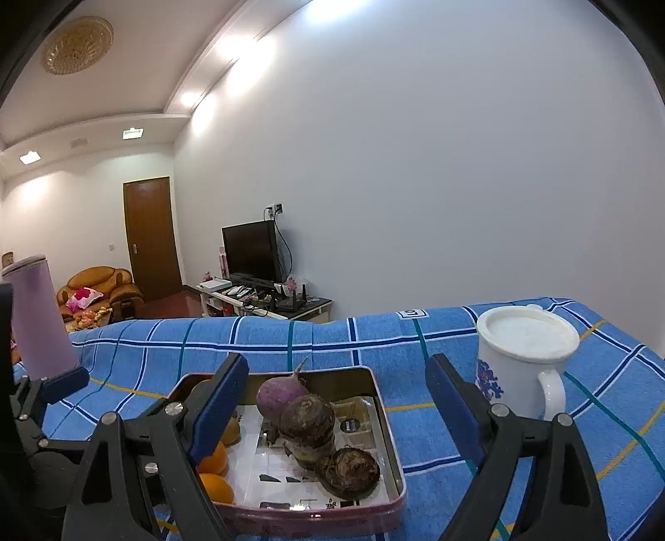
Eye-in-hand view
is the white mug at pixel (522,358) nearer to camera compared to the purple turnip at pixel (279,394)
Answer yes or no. Yes
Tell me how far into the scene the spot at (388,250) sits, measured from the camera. 129 cm
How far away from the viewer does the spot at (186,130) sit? 288 cm
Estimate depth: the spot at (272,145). 168 cm
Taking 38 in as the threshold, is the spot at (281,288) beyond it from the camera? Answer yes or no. Yes
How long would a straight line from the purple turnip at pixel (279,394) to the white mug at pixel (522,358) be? 19 cm
